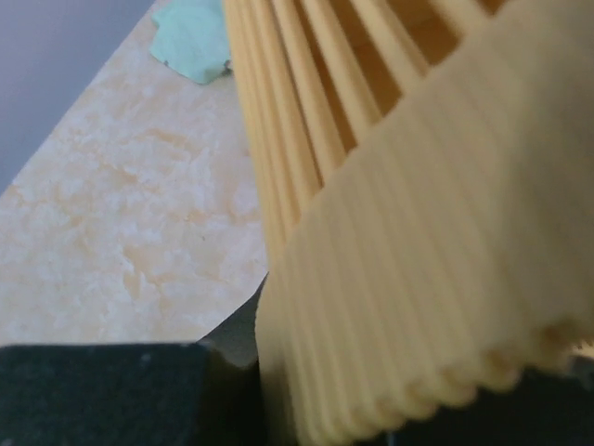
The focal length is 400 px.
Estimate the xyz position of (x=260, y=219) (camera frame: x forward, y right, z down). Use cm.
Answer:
(31.4, -2.9, -0.3)

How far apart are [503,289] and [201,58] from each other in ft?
1.342

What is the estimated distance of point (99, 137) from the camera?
40.9 cm

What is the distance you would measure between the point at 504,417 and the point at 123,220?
0.365 meters

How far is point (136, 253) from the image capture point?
1.103 ft

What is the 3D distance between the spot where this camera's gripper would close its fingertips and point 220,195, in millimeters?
201

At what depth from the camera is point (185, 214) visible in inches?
13.29

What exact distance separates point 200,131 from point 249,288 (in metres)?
0.285

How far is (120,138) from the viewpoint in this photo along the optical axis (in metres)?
0.399

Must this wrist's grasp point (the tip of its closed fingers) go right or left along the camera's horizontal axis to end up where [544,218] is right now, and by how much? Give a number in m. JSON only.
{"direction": "right", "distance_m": 0.024}

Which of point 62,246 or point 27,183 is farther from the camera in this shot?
point 27,183

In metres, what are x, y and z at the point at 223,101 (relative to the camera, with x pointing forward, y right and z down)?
(0.378, -0.070, -0.114)

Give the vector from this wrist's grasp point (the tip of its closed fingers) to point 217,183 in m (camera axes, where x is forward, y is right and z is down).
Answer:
(0.192, -0.068, -0.053)

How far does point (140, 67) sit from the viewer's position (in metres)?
0.436

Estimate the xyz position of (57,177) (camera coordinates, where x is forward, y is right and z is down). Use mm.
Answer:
(405, -243, -47)

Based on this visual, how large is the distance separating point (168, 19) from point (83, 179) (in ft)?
0.662

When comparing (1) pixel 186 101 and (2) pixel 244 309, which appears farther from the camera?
(1) pixel 186 101

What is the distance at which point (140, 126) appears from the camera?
0.397m

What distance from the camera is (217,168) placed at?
1.139ft

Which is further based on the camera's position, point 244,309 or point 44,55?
point 44,55

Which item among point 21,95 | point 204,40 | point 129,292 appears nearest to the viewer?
point 129,292

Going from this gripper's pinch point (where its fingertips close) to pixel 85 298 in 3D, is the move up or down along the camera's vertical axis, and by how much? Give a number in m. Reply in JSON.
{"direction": "down", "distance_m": 0.044}

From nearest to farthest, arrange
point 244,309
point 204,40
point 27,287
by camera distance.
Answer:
point 244,309
point 27,287
point 204,40

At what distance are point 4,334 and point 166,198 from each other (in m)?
0.182

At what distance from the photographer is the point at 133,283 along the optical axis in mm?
325

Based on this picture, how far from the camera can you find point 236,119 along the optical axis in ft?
1.194

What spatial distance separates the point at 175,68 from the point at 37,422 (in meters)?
0.428
